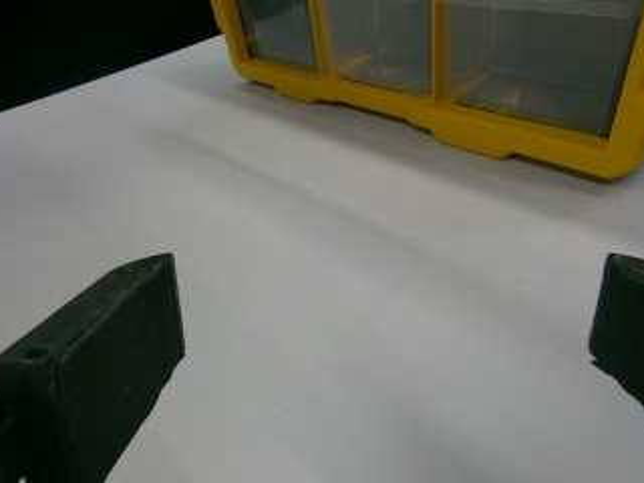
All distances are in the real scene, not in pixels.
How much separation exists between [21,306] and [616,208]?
329 millimetres

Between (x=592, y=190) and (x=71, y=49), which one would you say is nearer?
(x=592, y=190)

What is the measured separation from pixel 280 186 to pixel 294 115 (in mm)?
116

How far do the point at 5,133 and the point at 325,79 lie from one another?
353mm

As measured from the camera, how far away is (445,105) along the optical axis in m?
0.30

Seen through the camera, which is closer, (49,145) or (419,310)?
(419,310)

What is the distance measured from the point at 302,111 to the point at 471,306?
0.26 m

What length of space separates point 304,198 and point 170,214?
92mm

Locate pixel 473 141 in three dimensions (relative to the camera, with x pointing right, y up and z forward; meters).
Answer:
(0.102, 0.067, 0.287)

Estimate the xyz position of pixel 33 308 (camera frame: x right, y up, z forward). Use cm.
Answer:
(-15.7, -3.7, 24.6)

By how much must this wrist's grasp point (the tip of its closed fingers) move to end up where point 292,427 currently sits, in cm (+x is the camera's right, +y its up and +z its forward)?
(-2.6, -6.3, 5.3)

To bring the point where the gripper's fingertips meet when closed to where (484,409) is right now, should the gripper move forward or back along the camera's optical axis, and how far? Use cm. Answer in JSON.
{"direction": "forward", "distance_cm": 4.4}

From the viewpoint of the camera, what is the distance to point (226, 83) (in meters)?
0.49

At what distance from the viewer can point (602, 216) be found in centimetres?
22.3

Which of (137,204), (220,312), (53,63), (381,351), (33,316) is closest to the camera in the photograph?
(381,351)

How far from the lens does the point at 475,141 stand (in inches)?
11.23

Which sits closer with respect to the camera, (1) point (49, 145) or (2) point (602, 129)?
(2) point (602, 129)

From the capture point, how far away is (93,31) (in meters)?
0.89

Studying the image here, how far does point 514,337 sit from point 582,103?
0.487 feet

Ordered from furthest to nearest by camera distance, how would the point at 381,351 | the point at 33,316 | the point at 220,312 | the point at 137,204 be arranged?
the point at 137,204 → the point at 33,316 → the point at 220,312 → the point at 381,351

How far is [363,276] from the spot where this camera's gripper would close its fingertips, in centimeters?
10.9

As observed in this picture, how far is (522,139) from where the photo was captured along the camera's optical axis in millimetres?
259

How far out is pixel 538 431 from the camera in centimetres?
14.6

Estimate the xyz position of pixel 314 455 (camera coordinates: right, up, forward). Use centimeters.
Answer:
(-0.2, -7.6, 15.5)

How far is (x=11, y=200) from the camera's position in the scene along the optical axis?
353mm

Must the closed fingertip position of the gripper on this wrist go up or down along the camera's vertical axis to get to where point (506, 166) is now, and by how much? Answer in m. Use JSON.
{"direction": "up", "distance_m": 0.055}

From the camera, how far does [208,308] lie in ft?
0.73
